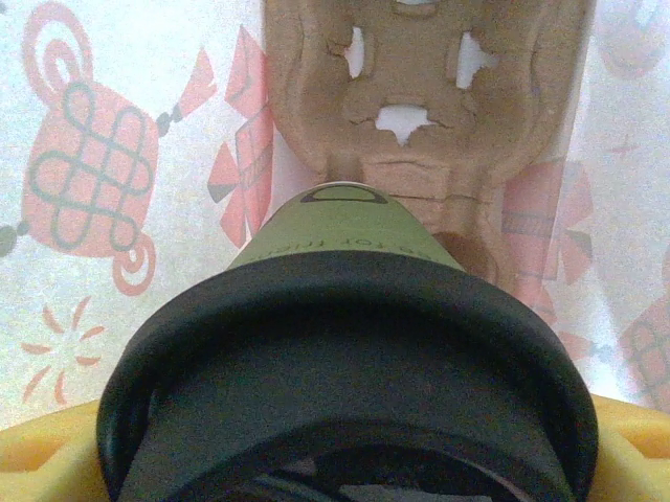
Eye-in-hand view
Reading the image from its top edge downward, does the takeout coffee at (340,235) come before the black lid at (345,346)?
yes
Cropping away the upper part of the picture bit by bit, which of the black lid at (345,346) or the takeout coffee at (340,235) is the last to remain?
the black lid
